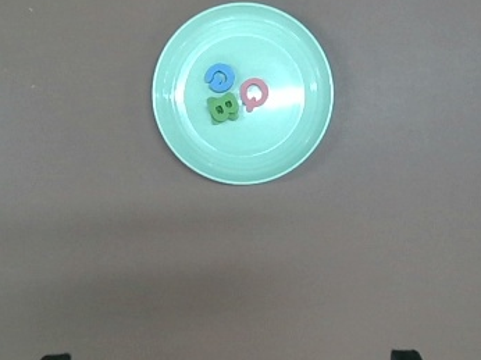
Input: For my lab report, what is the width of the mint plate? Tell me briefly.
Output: The true width of the mint plate is 7.8 inches.
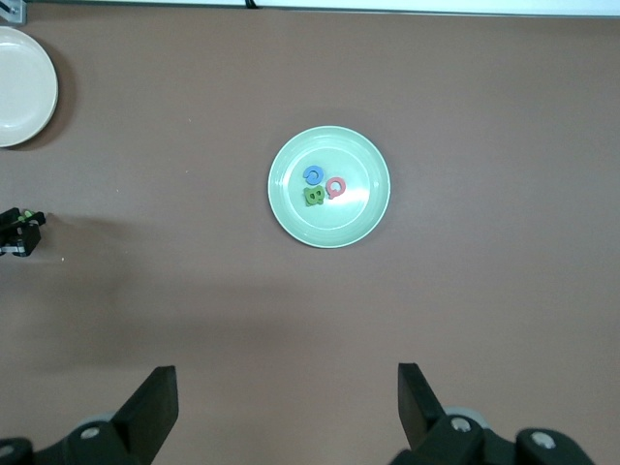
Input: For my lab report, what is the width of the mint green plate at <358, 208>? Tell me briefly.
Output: The true width of the mint green plate at <358, 208> is 7.9 inches.
